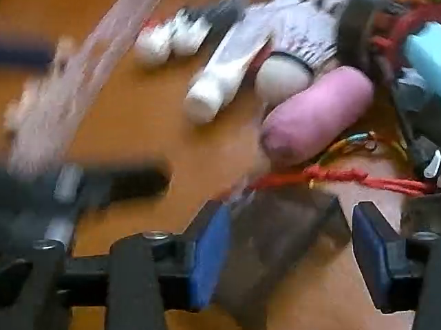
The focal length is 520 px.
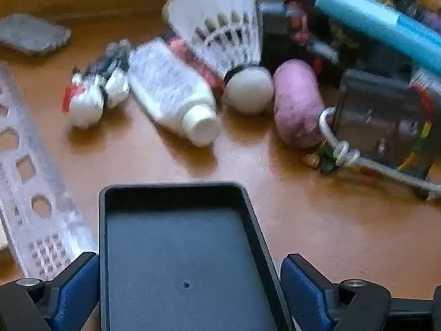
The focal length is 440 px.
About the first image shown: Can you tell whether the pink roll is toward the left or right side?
right
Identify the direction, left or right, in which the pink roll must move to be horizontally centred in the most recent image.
left
